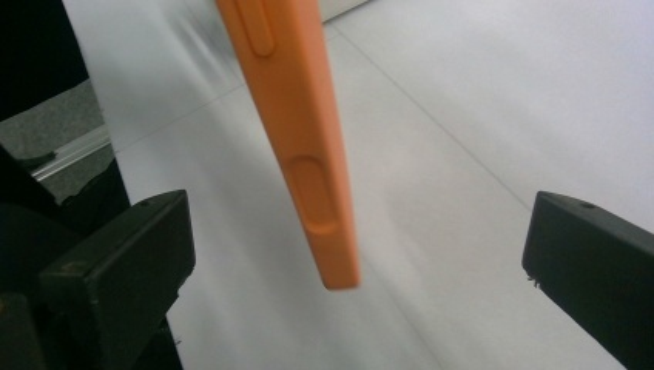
- In this photo, does the point at (164, 349) lie less than 0.4 meters from the point the shot was taken from?
= Yes.
- In this photo, does the point at (221, 235) lie less than 0.3 meters from the point the shot was taken from?
= Yes.
- In this photo, does the point at (448, 128) lie less than 0.1 meters from the point the shot was taken from?
= No.
- In this photo, does the point at (259, 304) lie less than 0.1 meters from the point the shot was taken from?
= No.
- In this photo, does the point at (60, 134) lie less than 0.5 meters from the point the shot was taken from?
= No.
- In this photo, does the point at (536, 128) lie less than 0.4 meters from the point the shot was taken from?
= Yes.
- Camera distance of the point at (193, 62), in meters? Digits only.
= 0.284
- Estimate the distance that separates the point at (448, 128) and the point at (193, 62). (in meters) Digits only.
= 0.214
